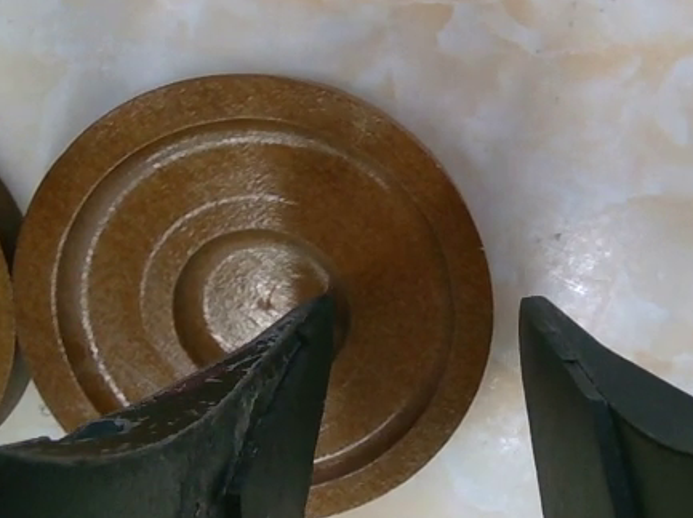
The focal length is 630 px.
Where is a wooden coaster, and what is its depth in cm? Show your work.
Position in the image: (226, 199)
Edges: (36, 198), (483, 362)
Span in pixels = sqrt((483 - 36)^2 + (362 - 198)^2) = 476 px
True span: about 10.7 cm
Distance = focal length * true span / span in pixels = 630 * 10.7 / 476 = 14.2 cm
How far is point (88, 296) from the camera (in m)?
0.142
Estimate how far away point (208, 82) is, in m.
0.132
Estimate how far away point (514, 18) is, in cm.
14.3
